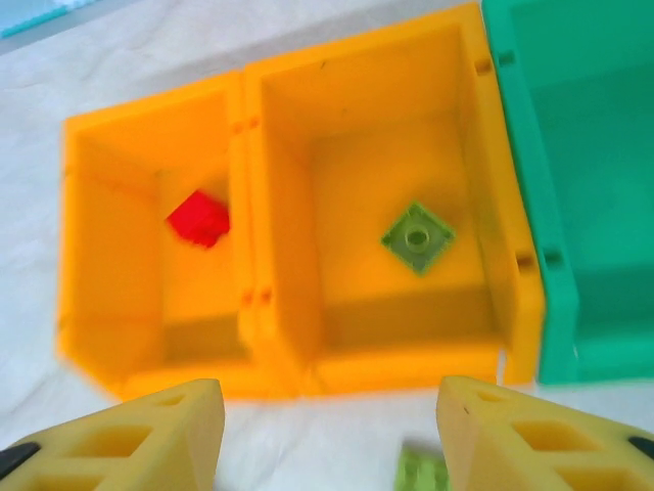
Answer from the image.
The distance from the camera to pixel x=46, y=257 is 33.1 cm.
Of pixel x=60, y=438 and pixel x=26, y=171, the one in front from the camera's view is pixel x=60, y=438.
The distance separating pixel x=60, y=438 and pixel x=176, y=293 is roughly 23.1 cm.
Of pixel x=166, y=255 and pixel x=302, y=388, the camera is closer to pixel x=302, y=388.
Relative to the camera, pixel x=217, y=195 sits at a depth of 28.8 cm.
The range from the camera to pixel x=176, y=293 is 28.7 cm.
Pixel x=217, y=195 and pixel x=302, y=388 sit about 14.9 cm from each other.
